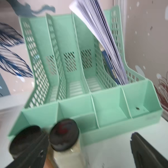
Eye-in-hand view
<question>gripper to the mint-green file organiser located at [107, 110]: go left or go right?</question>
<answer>right</answer>
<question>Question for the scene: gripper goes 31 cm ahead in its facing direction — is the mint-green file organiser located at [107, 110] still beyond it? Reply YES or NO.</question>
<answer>NO</answer>
